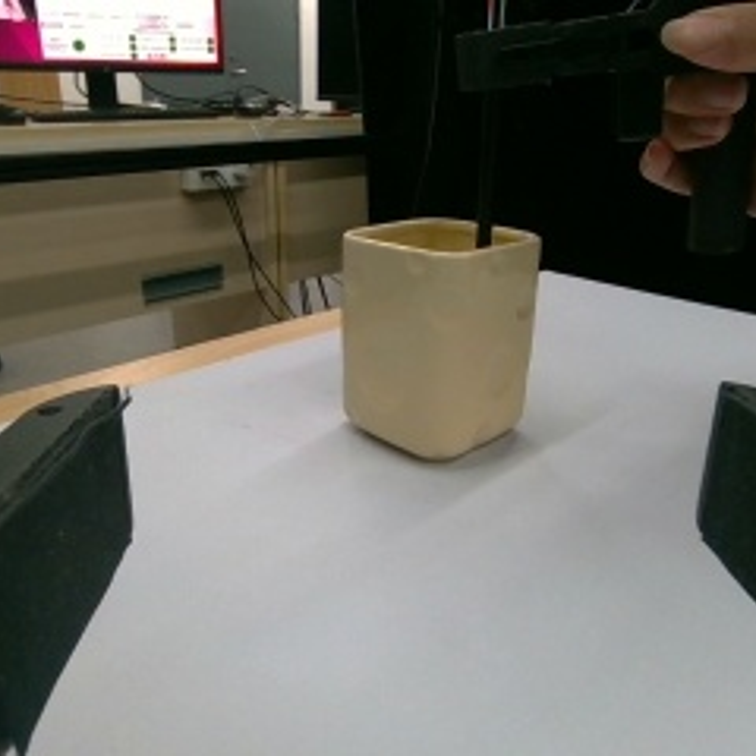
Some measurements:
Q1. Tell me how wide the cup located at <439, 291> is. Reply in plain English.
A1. That'd be about 0.096 m.

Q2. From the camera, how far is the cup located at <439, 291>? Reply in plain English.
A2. Roughly 0.311 m.

